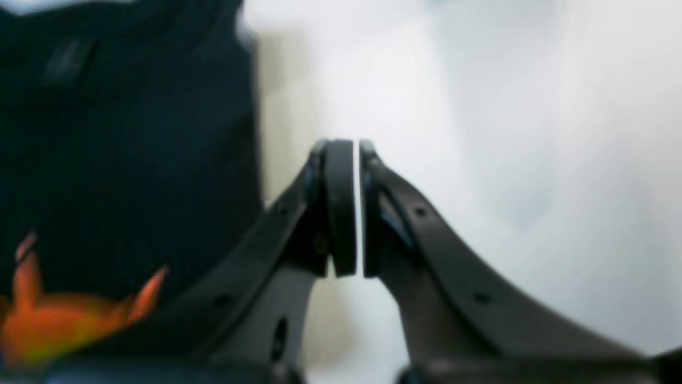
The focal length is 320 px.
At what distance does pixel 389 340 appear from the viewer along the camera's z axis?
0.19 m

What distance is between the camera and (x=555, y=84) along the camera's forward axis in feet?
0.81

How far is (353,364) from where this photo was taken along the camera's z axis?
18.7 cm

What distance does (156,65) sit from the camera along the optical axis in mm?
231

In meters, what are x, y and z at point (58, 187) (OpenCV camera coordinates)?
(-0.177, -0.003, 0.209)

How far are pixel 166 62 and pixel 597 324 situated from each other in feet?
1.11

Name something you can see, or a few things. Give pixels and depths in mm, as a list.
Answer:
- T-shirt [122,151]: 216 mm

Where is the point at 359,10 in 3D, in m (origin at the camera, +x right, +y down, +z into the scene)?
(0.014, -0.143, 0.253)

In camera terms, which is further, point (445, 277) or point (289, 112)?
point (289, 112)

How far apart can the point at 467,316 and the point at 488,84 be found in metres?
0.24

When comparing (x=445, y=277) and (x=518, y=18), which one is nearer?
(x=445, y=277)

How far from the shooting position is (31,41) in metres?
0.23

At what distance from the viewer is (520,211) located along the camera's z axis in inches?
8.55

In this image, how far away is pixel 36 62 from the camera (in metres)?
0.23

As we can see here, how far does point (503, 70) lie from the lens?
9.71 inches

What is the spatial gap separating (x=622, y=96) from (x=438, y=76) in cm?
15.3

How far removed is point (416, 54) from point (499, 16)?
86 mm

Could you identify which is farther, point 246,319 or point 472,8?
point 472,8
